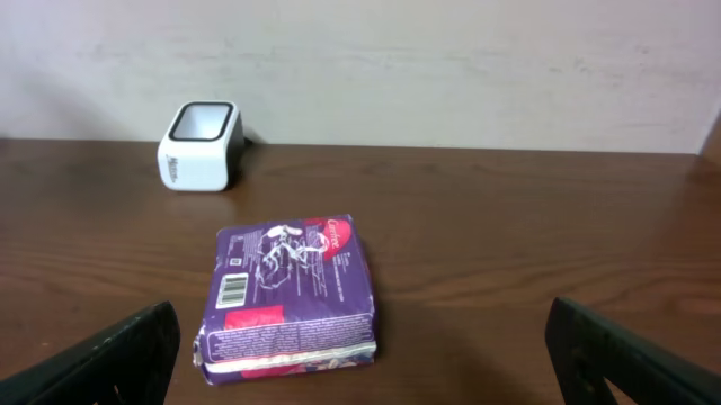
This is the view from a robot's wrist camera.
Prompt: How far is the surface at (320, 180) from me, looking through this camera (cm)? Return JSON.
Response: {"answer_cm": 50.2}

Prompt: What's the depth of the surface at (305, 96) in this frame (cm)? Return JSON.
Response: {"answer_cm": 56.0}

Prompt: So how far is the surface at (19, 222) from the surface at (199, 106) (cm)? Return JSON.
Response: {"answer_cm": 24.6}

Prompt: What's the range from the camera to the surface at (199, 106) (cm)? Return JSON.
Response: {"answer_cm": 49.6}

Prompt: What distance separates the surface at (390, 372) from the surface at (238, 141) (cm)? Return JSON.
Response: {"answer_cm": 37.8}

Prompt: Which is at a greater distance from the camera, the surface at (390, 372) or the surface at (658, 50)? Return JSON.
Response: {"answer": "surface at (658, 50)"}

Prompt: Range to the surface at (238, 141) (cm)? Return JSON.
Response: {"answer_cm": 51.1}

